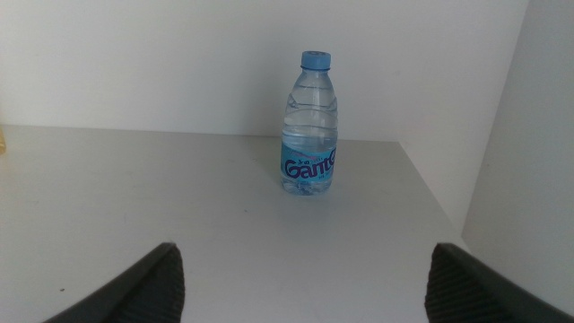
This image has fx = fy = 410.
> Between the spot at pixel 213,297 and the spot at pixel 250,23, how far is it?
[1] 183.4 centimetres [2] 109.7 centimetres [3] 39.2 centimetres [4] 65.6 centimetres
3
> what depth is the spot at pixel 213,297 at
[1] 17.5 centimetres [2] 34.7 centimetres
2
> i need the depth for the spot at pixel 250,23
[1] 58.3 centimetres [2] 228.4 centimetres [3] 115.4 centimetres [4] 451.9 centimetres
1
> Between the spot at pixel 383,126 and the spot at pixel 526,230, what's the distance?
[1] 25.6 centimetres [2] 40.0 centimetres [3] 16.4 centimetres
1
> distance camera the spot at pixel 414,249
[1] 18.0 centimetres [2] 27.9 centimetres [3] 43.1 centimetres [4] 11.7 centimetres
3
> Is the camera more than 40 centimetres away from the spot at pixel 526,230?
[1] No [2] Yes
2
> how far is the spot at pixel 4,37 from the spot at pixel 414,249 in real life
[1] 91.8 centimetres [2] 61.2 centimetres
2
